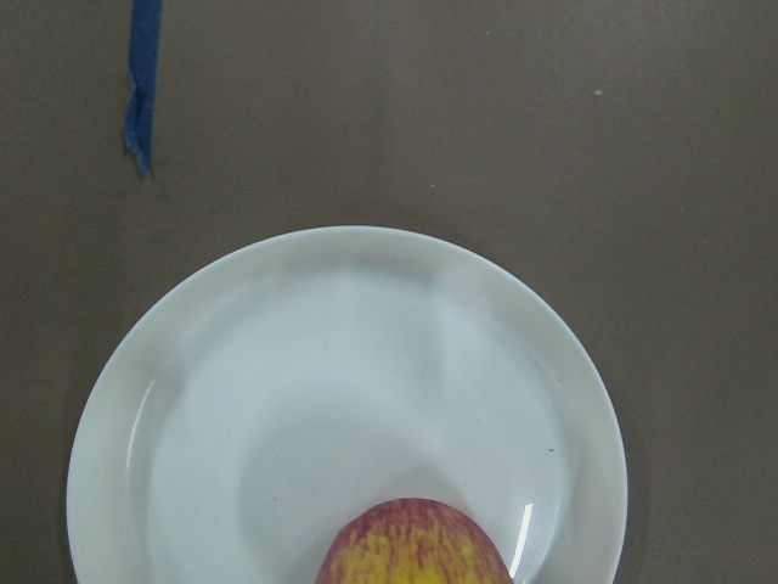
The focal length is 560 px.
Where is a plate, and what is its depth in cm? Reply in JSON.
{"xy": [340, 389], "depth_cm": 19.8}
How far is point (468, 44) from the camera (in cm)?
20.0
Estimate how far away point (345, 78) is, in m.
0.198
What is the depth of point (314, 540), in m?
0.199
